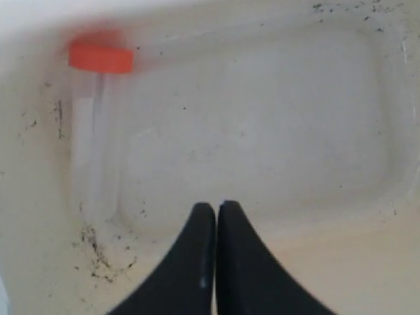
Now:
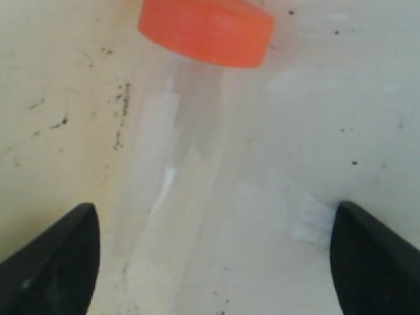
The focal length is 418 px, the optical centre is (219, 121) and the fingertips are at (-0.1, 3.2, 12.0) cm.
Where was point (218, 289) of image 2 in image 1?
[138, 197]
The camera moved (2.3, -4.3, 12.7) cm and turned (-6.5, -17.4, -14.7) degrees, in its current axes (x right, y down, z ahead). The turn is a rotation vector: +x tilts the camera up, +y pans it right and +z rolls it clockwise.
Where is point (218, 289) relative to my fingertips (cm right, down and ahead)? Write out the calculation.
In image 1: (138, 197)
Lens distortion: small
With the camera's turn undone = (138, 197) rotated by (6.5, 17.4, 14.7) degrees = (255, 142)
Parallax in y = 142 - 289 = -147 px
Pixels from centre = 142 - 121 = 21 px
Depth = (focal length * move down - pixels from centre * move ahead) / parallax = (418 * (-4.3) - 21 * 12.7) / (-147) = (-1797.4 - 266.7) / (-147) = -2064.1 / (-147) = 14.0 cm
Right of the camera = (x - centre x) * depth / focal length = (218 - 219) * 14.0 / 418 = 0.0 cm
Down from the camera = (y - centre y) * depth / focal length = (289 - 121) * 14.0 / 418 = 5.6 cm
From the fingertips = (right, down, depth) - fingertips = (0.0, 5.6, 14.0) - (-0.1, 3.2, 12.0) = (0.1, 2.4, 2.0) cm
Between the fingers? no
